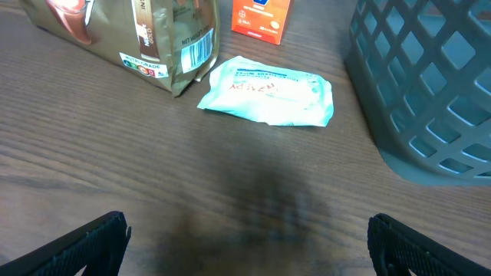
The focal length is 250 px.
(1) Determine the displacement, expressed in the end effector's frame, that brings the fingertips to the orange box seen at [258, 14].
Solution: 1.3 centimetres right, 7.5 centimetres up and 26.7 centimetres forward
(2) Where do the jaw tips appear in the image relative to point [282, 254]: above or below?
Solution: Above
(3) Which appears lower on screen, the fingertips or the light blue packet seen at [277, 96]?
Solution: The fingertips
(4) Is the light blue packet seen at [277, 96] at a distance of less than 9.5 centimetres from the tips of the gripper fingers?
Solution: No
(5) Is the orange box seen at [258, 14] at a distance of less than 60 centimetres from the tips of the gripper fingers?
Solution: Yes
